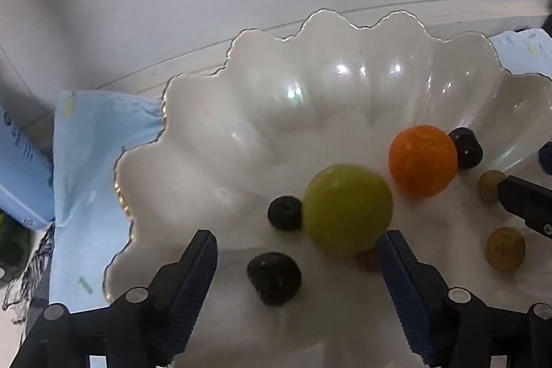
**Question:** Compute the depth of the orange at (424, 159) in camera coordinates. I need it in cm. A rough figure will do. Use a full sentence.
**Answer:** Looking through the camera, the orange at (424, 159) is about 17 cm away.

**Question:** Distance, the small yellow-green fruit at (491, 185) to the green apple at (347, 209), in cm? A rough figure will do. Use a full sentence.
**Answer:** A straight line from the small yellow-green fruit at (491, 185) to the green apple at (347, 209) would be 11 cm long.

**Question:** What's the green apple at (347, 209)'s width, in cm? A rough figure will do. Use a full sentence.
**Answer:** Width-wise, the green apple at (347, 209) comes in at 5 cm.

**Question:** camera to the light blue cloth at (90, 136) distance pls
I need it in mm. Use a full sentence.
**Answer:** The distance from the camera to the light blue cloth at (90, 136) is 196 mm.

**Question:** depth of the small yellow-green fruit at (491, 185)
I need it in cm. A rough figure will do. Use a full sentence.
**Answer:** Seen from the camera, the small yellow-green fruit at (491, 185) lies at a depth of 17 cm.

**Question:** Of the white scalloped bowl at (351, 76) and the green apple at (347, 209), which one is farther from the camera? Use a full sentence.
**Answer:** Of the green apple at (347, 209) and the white scalloped bowl at (351, 76), the one sitting further away is the white scalloped bowl.

